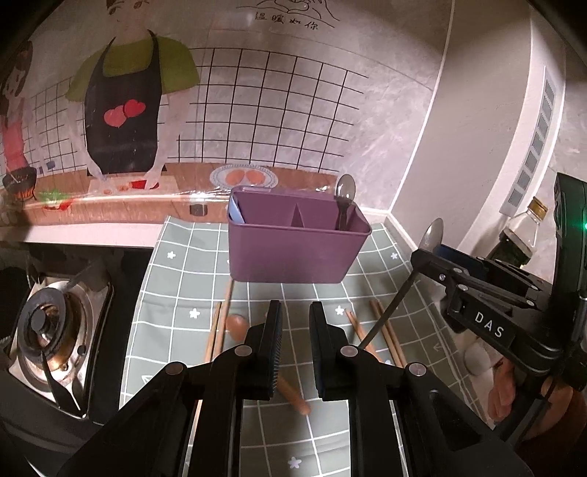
width of the purple utensil holder	17.6 cm.
closer: the metal spoon at (345,189) or the purple utensil holder	The purple utensil holder.
